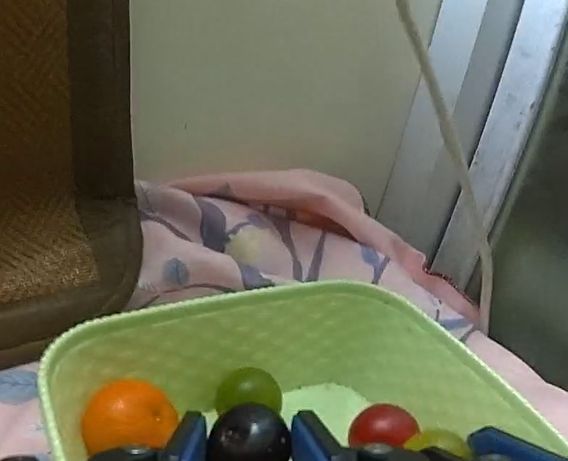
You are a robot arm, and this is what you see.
Estimate the real-world distance between point column 553, row 67 and point column 235, row 399. Use cm. approx. 35.9 centimeters
Camera-wise, point column 510, row 293 or point column 545, row 3, which is closer? point column 545, row 3
Where along the depth axis is point column 94, row 265, counting from the camera? Use cm. approx. 28.0 centimeters
Between point column 94, row 265 and point column 545, row 3, how far is it? Use cm. approx. 38.6 centimeters
